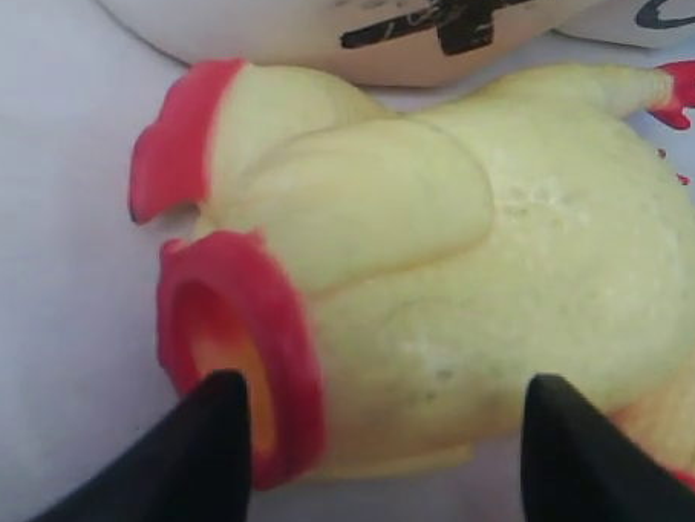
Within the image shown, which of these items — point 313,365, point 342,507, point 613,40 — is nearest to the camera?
point 313,365

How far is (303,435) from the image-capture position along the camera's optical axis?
5.41 inches

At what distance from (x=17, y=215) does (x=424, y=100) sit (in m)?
0.145

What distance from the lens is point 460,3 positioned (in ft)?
0.607

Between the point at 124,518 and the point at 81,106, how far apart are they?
12.5 centimetres

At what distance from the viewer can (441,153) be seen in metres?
0.152

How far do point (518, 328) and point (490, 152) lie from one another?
38 millimetres

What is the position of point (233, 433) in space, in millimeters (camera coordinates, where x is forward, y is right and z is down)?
(107, -16, 24)

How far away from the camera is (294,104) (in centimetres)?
16.8

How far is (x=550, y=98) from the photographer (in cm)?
17.7

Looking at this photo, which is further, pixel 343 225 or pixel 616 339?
pixel 616 339

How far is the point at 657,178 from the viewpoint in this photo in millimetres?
170

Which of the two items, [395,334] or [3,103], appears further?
[3,103]

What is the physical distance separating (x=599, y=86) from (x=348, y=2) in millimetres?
74

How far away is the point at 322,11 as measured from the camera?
0.173 m

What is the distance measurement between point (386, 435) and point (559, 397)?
46 millimetres

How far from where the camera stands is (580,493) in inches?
3.57

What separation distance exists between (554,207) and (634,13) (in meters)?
0.197

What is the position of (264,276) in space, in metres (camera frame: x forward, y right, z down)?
(0.135, -0.015, 0.003)

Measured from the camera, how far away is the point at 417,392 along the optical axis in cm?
14.4

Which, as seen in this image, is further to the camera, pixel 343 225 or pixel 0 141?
pixel 0 141

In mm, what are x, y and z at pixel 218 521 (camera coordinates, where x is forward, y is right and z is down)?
(103, -17, 34)

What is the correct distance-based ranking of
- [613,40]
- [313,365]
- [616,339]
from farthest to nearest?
[613,40]
[616,339]
[313,365]
